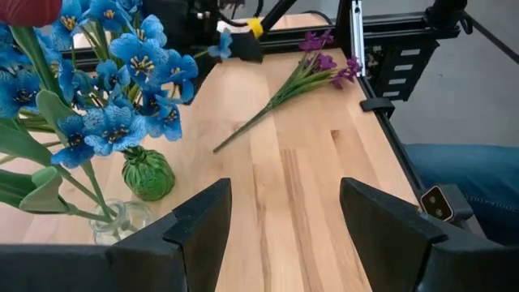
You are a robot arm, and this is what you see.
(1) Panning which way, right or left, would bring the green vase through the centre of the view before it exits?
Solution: left
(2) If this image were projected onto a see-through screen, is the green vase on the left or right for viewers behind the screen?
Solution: right
